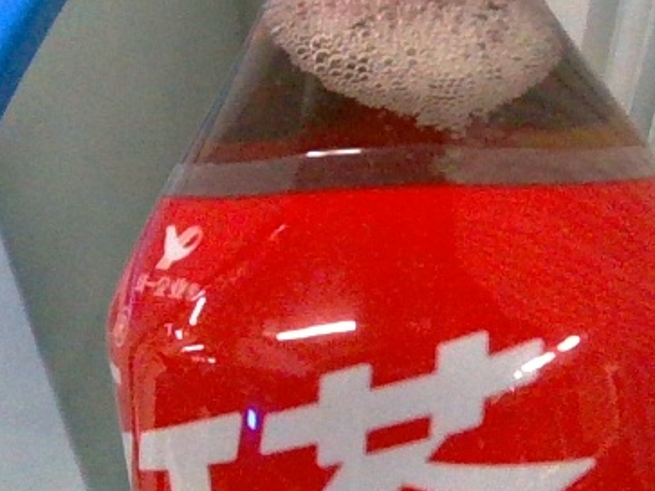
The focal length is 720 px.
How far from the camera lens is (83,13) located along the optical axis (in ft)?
1.367

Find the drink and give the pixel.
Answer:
(403, 334)

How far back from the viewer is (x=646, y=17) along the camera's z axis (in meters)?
0.603

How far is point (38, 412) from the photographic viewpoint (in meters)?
0.409

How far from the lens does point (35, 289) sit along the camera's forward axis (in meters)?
0.375

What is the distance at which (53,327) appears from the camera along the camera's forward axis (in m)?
0.396

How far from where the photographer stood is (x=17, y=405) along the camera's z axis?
0.408 meters

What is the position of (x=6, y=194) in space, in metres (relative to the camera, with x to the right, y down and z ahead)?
(-0.153, -0.025, 0.346)

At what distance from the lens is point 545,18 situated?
79 millimetres

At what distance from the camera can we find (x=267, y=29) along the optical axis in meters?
0.080
